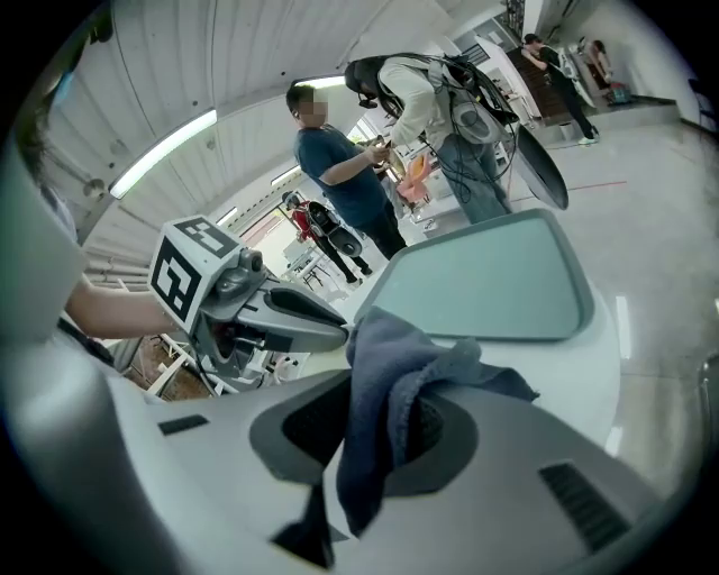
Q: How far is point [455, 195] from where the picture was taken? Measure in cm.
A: Close to 76.1 centimeters.
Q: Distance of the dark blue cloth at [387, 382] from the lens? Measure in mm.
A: Its depth is about 77 millimeters.
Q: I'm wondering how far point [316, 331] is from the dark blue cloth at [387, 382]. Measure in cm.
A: Looks like 8.7 centimeters.
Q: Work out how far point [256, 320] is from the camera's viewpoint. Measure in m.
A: It's 0.123 meters away.
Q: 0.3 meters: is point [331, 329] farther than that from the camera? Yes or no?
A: no
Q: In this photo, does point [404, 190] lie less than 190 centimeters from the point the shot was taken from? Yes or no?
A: no
